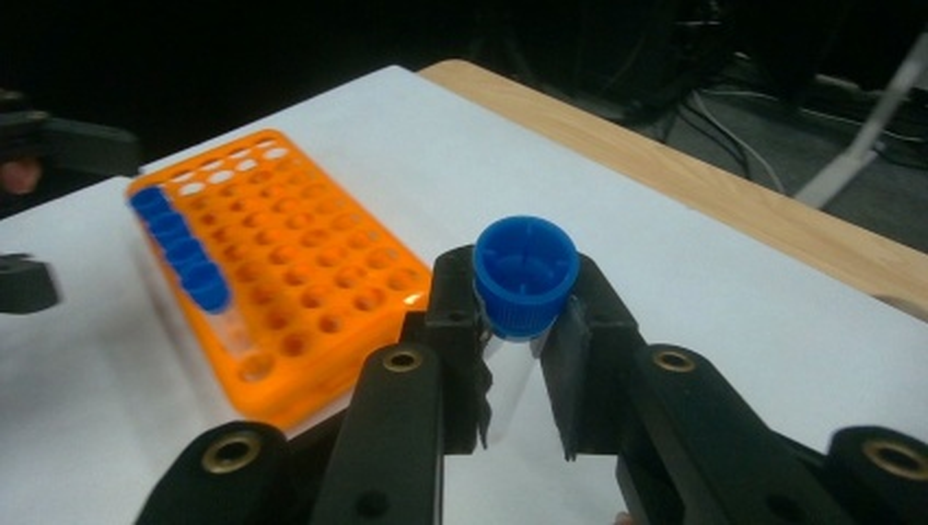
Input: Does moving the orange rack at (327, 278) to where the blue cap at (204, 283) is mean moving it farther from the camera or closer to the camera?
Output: Closer
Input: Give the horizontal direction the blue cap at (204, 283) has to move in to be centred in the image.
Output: Right
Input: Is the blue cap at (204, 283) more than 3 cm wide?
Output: No
